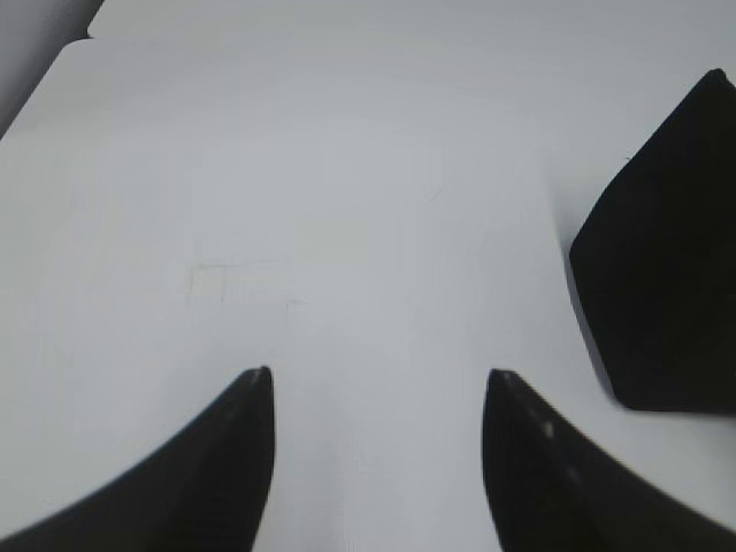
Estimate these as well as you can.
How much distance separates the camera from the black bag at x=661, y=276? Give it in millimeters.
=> 291 millimeters.
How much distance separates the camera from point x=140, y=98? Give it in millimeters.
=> 485 millimeters.
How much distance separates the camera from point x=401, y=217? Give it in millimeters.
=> 409 millimeters.
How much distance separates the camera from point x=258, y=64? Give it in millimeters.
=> 533 millimeters.
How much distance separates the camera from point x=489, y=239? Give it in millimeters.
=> 401 millimeters.
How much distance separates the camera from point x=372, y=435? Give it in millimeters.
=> 302 millimeters.
